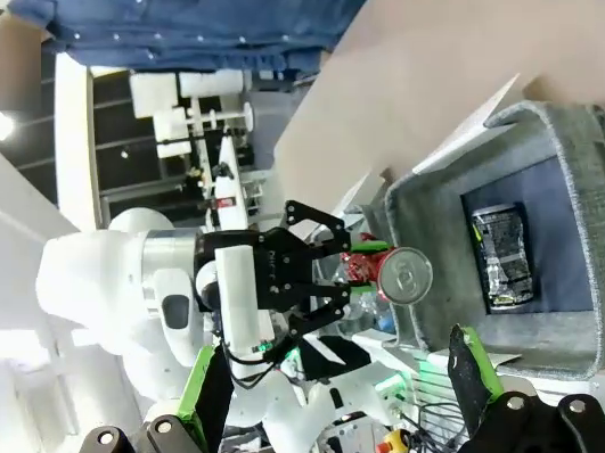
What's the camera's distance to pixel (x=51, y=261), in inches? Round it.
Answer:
about 14 inches
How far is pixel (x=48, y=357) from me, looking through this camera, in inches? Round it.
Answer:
about 114 inches
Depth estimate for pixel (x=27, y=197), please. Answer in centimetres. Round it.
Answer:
about 332 centimetres
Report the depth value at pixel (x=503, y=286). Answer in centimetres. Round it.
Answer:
about 41 centimetres
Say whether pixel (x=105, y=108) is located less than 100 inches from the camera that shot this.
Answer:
no
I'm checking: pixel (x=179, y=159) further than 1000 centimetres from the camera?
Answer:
no
